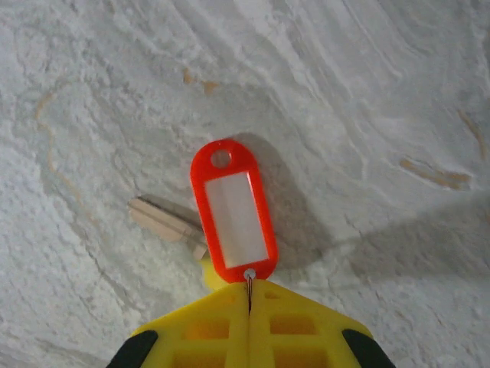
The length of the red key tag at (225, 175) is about 4 cm.
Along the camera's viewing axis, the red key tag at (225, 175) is 10 cm out.
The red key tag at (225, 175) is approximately 2 cm in width.
